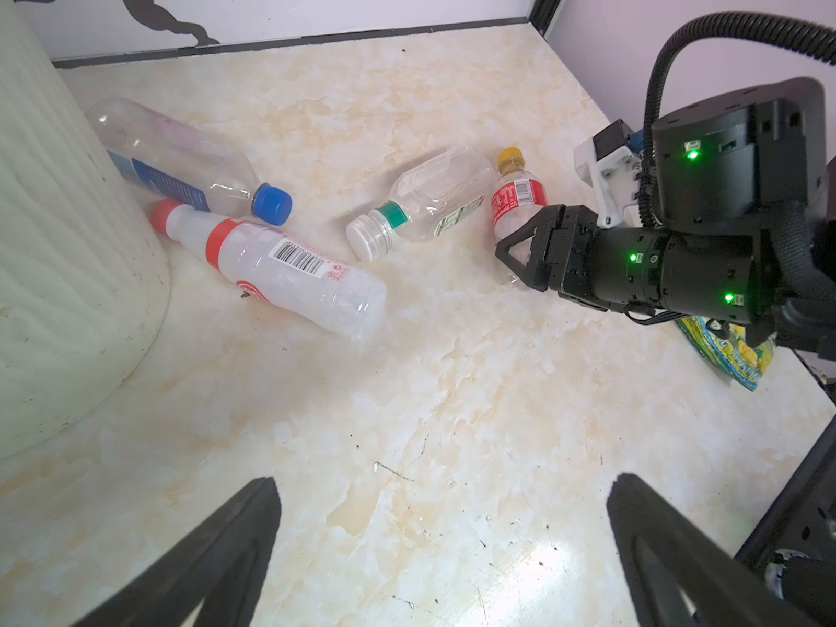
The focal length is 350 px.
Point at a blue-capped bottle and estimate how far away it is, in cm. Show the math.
Pixel: (165, 155)
Edges: (173, 198), (202, 131)
Span in pixels = sqrt((202 - 173)^2 + (198 - 131)^2) = 73 px
Real span: about 6.1 cm
Distance from the camera = focal length * real span / span in pixels = 350 * 6.1 / 73 = 29.2 cm
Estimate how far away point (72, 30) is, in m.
0.36
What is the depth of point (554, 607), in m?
0.28
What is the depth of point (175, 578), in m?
0.06
